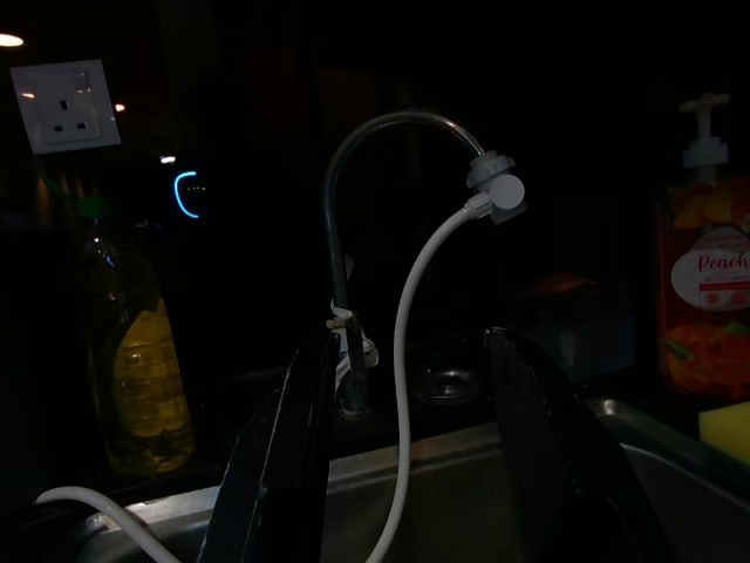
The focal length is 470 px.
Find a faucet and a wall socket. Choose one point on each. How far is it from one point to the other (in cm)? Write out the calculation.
Faucet: at (355, 386), depth ~ 44.2 cm
Wall socket: at (63, 99), depth ~ 45.0 cm
Difference across the image ~ 39.5 cm
Depth difference = 45.0 - 44.2 = 0.8 cm
Distance = sqrt(difference across the image**2 + depth difference**2) = sqrt(39.5**2 + 0.8**2) = 39.5 cm
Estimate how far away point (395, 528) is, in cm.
41.8
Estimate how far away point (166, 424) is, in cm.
44.9
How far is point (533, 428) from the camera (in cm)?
7.8
